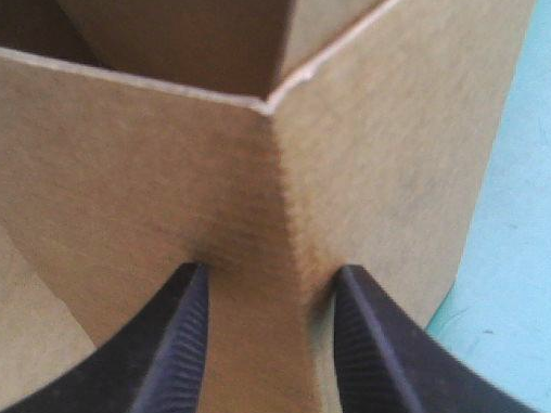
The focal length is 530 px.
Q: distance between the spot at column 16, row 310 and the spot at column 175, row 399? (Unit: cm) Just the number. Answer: 24.1
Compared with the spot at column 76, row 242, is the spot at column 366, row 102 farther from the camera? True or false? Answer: false
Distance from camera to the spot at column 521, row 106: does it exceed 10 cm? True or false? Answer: true
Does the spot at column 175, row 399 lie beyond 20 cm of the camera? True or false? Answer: false
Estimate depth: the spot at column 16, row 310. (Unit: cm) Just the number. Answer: 29.4
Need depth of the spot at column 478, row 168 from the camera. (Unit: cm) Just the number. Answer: 20.3
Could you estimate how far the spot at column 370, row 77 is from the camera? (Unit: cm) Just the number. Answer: 9.4
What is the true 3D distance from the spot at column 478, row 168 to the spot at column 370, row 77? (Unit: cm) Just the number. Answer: 12.4
